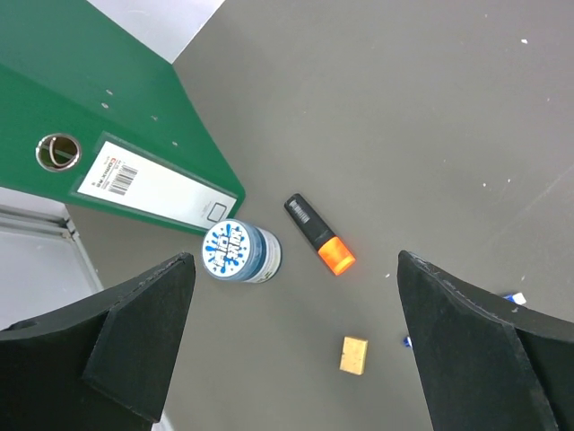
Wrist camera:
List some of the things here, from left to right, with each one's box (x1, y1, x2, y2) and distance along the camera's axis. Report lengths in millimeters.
1. green binder: [0, 0, 245, 233]; 259 mm
2. blue white round container: [202, 219, 282, 283]; 360 mm
3. black orange highlighter: [284, 193, 356, 276]; 375 mm
4. small yellow wooden block: [340, 337, 368, 375]; 346 mm

